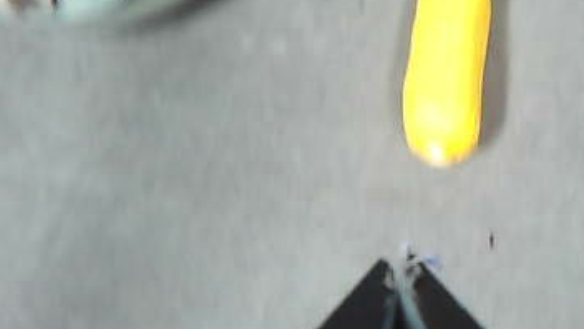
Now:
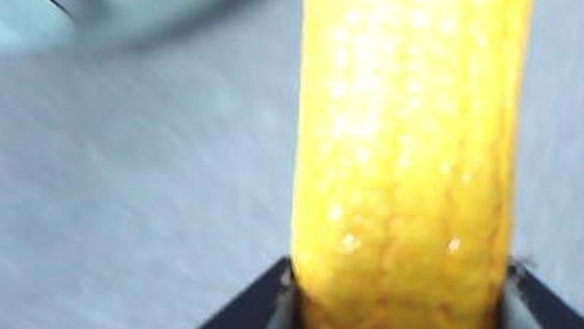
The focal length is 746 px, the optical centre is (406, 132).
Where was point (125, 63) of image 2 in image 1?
[171, 32]
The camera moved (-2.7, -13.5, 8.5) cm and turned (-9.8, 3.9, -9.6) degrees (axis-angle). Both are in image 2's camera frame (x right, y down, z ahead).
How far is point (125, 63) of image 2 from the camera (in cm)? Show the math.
Same point in image 1: (171, 32)
Lens distortion: small
With the camera's turn undone = (171, 32) rotated by (9.8, -3.9, 9.6) degrees = (135, -152)
Shift in y = -152 − 63 = -215 px
Pixels from centre = -152 − 132 = -284 px
Depth = (focal length × move down − pixels from centre × move ahead) / shift = (746 × (-13.5) − (-284) × 8.5) / (-215) = (-10071 − (-2414)) / (-215) = -7657 / (-215) = 35.6 cm
